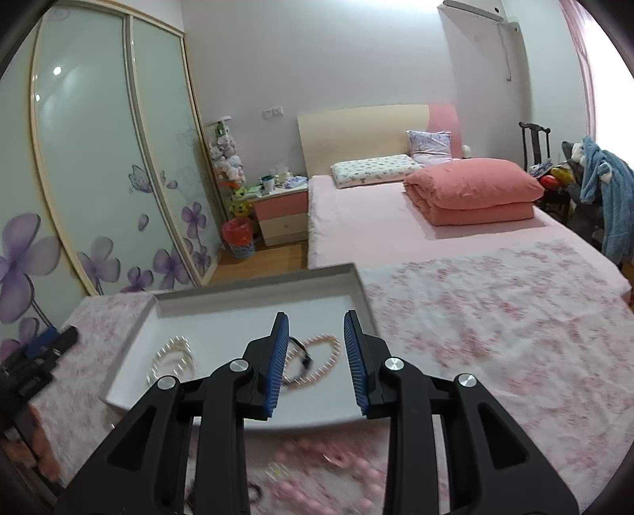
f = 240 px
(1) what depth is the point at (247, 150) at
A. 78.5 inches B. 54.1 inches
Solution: A
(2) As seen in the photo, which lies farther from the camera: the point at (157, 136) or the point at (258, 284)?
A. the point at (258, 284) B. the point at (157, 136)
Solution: B
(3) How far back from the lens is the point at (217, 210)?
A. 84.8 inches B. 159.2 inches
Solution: A
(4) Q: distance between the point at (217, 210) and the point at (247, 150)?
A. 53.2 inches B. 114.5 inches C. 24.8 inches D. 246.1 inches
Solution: C
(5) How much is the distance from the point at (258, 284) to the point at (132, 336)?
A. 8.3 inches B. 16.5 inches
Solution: A
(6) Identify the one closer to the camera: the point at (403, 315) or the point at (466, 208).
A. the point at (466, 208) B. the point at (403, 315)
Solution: B
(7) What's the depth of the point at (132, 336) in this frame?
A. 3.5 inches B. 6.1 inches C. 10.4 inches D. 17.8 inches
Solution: C
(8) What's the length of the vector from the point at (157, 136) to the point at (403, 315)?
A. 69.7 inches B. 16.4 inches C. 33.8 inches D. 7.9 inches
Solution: A
